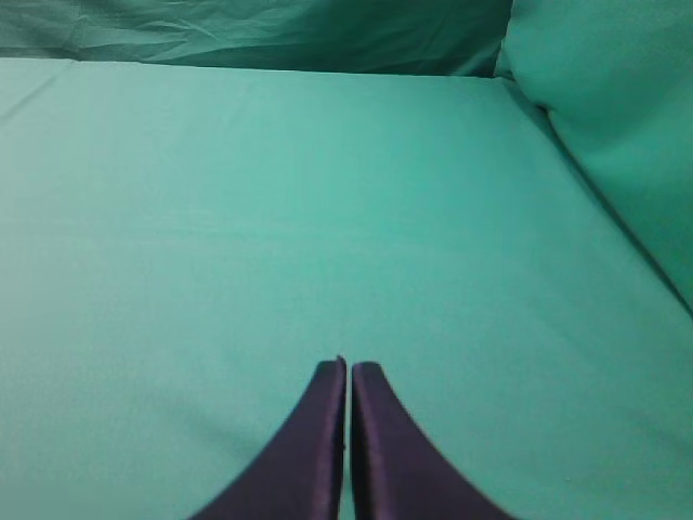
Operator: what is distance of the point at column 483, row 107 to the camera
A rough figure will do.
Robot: 547 mm
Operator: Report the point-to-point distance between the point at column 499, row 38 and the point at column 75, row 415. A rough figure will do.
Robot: 557 mm
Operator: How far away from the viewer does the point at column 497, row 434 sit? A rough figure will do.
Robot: 252 mm
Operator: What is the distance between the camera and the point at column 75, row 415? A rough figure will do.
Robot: 261 mm
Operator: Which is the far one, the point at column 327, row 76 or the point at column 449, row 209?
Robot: the point at column 327, row 76
